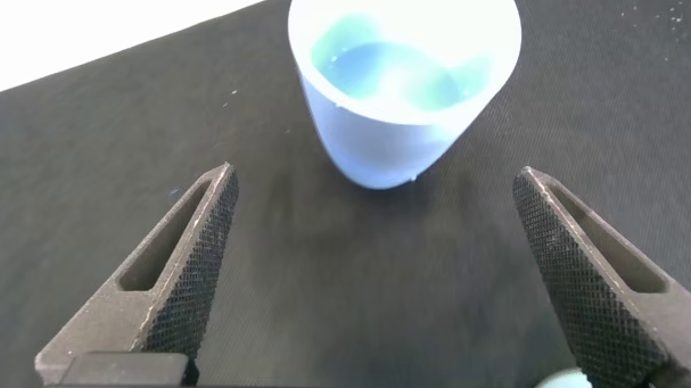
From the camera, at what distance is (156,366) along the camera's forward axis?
2.40 inches

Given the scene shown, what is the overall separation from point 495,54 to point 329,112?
64mm

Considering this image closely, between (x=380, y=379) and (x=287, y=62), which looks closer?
(x=380, y=379)

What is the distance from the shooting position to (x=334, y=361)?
0.184 meters

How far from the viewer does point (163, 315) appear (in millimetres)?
72

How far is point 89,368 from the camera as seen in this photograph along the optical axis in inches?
2.39

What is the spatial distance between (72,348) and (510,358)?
7.29 inches

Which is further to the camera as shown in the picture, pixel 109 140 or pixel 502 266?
pixel 109 140

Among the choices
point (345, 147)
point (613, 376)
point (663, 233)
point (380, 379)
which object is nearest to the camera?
point (613, 376)

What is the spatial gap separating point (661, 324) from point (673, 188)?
0.642 feet

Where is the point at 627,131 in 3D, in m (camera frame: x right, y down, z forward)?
(0.172, -0.038, 0.223)

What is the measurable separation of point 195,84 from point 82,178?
0.087m

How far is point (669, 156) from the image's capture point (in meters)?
0.219

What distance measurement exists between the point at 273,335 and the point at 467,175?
138 millimetres

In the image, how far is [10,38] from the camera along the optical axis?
0.747 feet

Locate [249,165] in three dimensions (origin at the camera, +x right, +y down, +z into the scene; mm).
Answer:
(-56, -17, 215)

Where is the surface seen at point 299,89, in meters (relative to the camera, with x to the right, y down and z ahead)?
(-0.028, -0.065, 0.229)

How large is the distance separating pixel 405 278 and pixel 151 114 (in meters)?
0.181

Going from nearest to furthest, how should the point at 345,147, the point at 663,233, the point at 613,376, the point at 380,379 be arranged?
the point at 613,376 < the point at 345,147 < the point at 380,379 < the point at 663,233

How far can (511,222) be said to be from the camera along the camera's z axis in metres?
0.204

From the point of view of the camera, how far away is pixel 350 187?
211mm

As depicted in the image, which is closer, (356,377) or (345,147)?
(345,147)

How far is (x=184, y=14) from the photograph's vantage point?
9.58 inches
